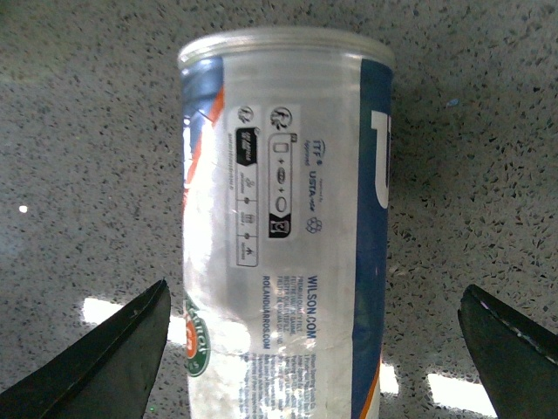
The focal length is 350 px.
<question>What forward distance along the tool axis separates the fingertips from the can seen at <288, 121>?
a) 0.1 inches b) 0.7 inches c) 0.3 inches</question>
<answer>b</answer>
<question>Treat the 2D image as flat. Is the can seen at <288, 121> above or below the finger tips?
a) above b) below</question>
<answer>a</answer>
